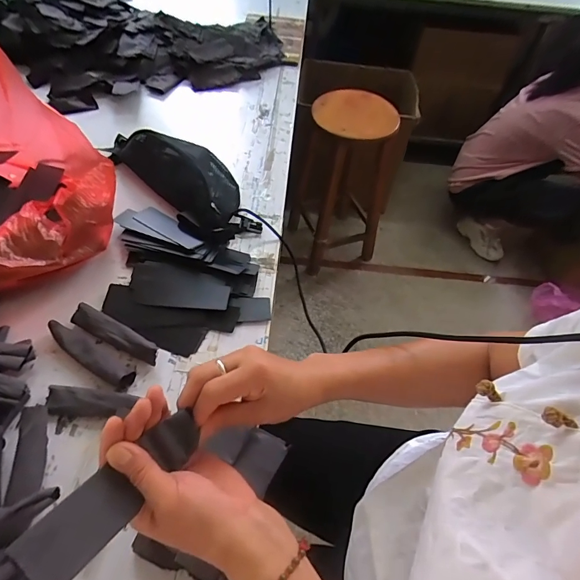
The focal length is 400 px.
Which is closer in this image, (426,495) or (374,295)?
(426,495)

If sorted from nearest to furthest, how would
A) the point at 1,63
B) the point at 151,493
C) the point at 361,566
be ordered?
the point at 151,493 < the point at 361,566 < the point at 1,63

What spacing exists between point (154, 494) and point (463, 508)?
21.9 cm

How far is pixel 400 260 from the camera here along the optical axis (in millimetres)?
1751

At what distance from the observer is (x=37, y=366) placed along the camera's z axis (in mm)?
557

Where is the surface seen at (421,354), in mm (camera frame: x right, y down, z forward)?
(144, 70, 432)

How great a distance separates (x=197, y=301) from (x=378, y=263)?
3.961 ft

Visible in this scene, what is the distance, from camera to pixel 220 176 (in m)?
0.778

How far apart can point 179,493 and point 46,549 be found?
90 mm

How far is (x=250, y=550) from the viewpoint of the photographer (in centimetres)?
29.2

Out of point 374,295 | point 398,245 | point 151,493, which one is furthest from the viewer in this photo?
point 398,245

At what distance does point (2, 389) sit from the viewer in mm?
500

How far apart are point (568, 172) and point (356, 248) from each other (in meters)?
0.817

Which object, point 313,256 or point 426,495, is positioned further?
point 313,256

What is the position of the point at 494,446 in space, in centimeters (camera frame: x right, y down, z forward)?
(14.3, 10.9, 27.6)

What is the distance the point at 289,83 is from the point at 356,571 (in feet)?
3.457

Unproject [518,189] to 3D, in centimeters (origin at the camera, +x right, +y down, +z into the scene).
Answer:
(89.1, -39.0, 154.2)

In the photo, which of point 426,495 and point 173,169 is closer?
point 426,495

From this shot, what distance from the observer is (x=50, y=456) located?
0.493m

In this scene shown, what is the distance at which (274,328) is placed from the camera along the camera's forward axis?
1.475 m

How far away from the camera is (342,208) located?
1.782 metres

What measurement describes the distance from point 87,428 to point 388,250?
149.3cm

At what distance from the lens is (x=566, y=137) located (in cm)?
131.5
